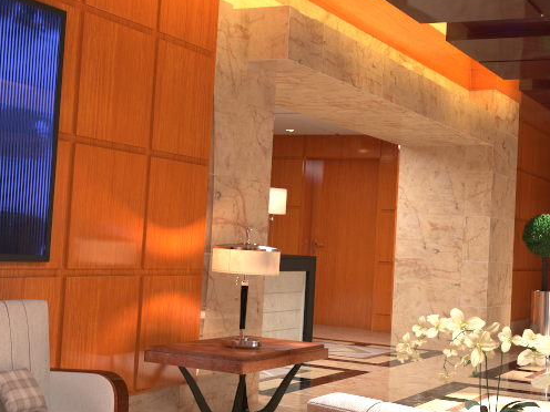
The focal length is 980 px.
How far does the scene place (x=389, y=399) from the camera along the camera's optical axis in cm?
863

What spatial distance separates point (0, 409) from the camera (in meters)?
4.87

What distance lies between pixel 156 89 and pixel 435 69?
19.8 feet

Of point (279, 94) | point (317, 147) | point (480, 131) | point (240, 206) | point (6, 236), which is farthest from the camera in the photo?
point (317, 147)

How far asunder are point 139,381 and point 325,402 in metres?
4.32

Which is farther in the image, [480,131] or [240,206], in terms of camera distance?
[480,131]

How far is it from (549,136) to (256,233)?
11.1 metres

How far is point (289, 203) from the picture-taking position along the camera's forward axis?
15.9 m

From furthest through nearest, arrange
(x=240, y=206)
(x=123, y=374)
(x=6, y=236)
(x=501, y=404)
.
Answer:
(x=501, y=404) → (x=240, y=206) → (x=123, y=374) → (x=6, y=236)

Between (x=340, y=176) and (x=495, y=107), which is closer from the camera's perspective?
(x=495, y=107)

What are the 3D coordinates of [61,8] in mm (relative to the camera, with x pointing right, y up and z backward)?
(-1247, 1156, -5685)

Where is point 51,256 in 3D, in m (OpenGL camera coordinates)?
(-1.30, -0.29, -5.69)

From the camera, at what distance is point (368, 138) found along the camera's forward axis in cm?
1530

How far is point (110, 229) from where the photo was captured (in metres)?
6.18

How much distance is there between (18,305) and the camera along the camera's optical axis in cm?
509

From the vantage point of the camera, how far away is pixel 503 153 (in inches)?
534

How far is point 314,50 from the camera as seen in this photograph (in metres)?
8.04

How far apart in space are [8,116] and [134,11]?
4.69ft

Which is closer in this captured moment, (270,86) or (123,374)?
(123,374)

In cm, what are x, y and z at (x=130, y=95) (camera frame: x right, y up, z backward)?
(-94, 71, -632)

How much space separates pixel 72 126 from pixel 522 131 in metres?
11.3

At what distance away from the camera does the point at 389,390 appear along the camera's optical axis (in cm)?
916

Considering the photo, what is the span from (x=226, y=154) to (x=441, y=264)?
21.1ft
